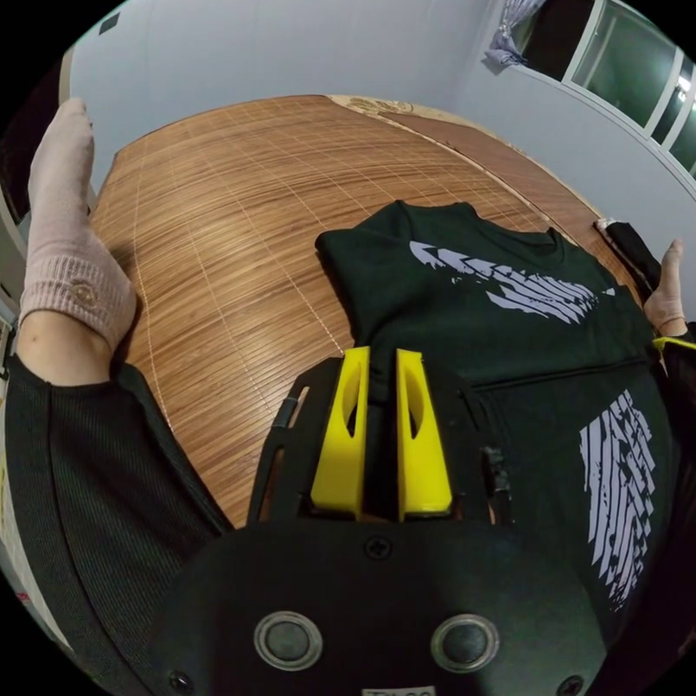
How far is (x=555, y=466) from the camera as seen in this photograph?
16.6 centimetres

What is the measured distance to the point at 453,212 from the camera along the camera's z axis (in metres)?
0.319

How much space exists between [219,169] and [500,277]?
1.684 ft

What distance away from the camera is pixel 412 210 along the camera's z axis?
0.297 m

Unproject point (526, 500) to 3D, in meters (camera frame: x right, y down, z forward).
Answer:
(0.155, 0.136, 0.152)

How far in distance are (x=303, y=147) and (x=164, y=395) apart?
20.72 inches

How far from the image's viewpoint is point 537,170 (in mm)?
689

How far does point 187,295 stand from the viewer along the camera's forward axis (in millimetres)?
225

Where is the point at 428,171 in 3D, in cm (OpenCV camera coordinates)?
(15.4, -36.7, 41.1)

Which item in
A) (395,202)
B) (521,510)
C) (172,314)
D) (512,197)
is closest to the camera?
(521,510)

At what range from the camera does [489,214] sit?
359 mm

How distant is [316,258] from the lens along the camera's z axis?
0.258m

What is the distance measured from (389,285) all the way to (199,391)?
19.0 cm

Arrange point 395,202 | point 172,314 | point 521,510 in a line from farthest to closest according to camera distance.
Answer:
point 395,202
point 172,314
point 521,510

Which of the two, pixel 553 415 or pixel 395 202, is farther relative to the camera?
pixel 395 202

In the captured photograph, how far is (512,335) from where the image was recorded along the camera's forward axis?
224 mm

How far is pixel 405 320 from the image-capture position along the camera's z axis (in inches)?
8.42

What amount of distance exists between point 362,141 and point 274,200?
351 mm

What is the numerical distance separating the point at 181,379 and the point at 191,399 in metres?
0.022

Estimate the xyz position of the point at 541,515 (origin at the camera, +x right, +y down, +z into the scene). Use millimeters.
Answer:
(175, 156, 144)

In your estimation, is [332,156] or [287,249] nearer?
[287,249]

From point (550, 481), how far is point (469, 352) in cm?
15.6

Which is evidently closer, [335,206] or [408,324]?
[408,324]
